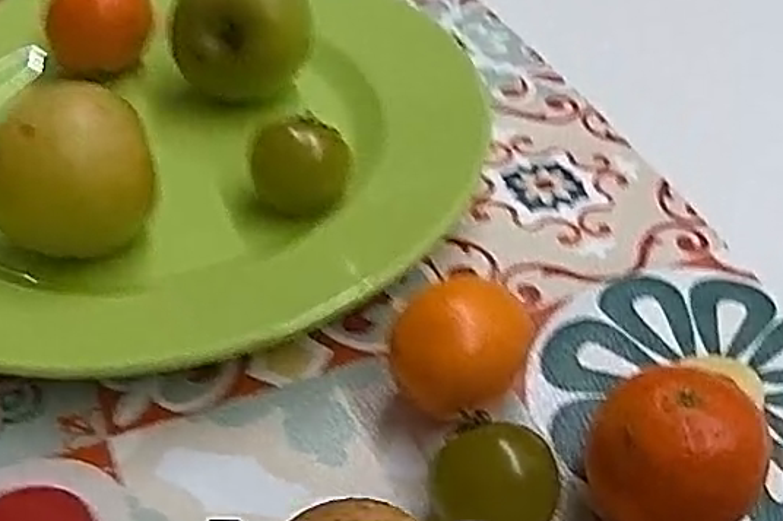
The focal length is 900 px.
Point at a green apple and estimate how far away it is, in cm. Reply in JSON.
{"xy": [240, 24], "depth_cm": 27.6}
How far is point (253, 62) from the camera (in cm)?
28.1
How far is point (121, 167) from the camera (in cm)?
22.9
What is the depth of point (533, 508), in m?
0.184
